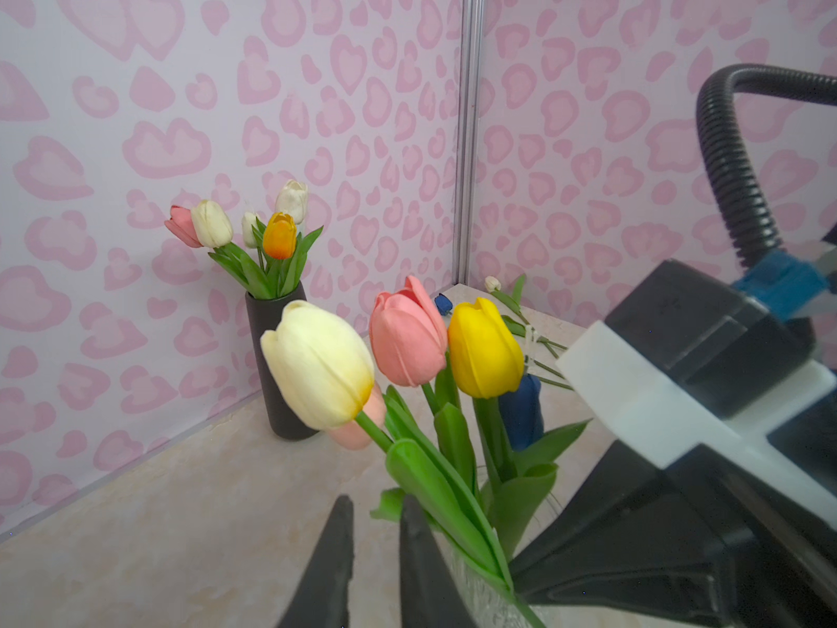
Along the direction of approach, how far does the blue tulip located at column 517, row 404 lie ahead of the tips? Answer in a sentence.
Depth-wise, along the approach, the blue tulip located at column 517, row 404 lies in front of the fingers by 8.8 centimeters.
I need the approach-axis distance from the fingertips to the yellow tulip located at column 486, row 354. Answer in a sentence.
The gripper's remaining advance to be level with the yellow tulip located at column 486, row 354 is 7.8 centimeters.
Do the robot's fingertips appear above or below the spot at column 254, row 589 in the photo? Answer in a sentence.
The robot's fingertips appear above the spot at column 254, row 589 in the photo.
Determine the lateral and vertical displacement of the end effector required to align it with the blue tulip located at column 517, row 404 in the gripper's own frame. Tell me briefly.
It's 8.0 centimeters right and 3.9 centimeters down.
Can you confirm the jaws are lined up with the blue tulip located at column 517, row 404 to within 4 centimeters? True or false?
false
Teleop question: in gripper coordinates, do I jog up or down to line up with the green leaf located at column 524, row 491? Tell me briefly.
It's down in the gripper's frame.
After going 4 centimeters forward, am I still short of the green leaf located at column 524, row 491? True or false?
true
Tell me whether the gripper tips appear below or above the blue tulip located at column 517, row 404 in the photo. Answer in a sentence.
In the photo, the gripper tips are below the blue tulip located at column 517, row 404.
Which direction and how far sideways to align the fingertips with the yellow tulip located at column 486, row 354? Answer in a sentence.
Measured sideways from the fingers, the position of the yellow tulip located at column 486, row 354 is 5.5 centimeters right.
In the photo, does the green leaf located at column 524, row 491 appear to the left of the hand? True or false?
false
